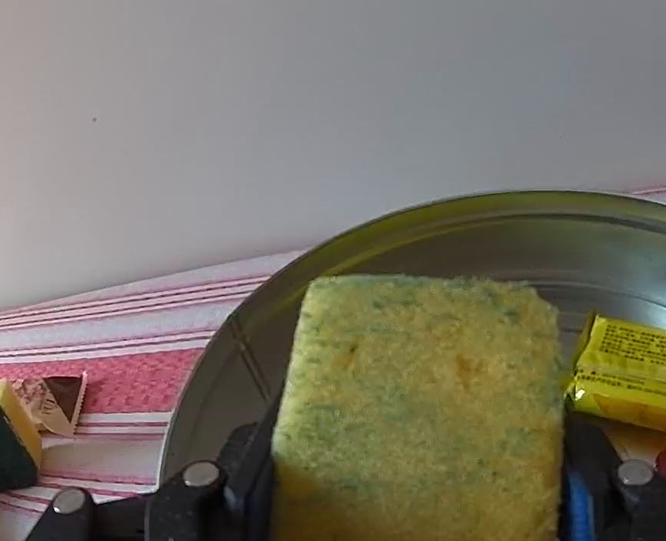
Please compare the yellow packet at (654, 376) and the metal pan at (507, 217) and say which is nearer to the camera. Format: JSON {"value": "yellow packet"}
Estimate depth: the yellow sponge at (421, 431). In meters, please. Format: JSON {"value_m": 0.082}
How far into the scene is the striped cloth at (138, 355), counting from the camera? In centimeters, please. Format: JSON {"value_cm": 29.1}
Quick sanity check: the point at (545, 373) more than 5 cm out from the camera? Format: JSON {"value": true}
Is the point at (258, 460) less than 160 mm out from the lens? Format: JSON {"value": true}
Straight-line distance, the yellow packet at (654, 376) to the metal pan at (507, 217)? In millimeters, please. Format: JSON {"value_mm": 114}
